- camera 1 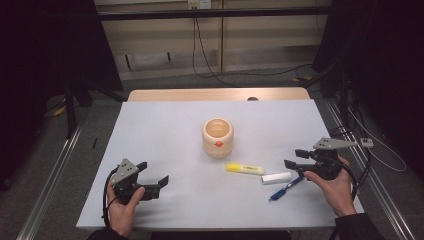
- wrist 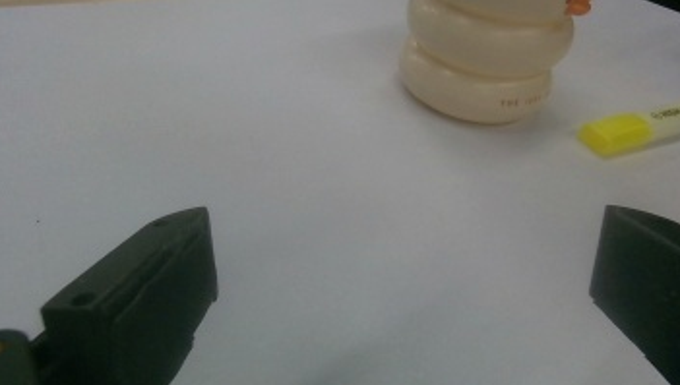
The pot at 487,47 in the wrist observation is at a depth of 22.7 centimetres.
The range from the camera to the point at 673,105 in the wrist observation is 28.1 centimetres.
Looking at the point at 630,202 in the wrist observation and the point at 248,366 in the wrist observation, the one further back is the point at 630,202 in the wrist observation.
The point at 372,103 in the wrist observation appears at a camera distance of 27.2 centimetres.
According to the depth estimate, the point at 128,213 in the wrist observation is 19.0 centimetres from the camera.
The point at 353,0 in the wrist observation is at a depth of 40.8 centimetres.
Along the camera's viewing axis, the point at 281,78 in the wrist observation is 28.6 centimetres out.
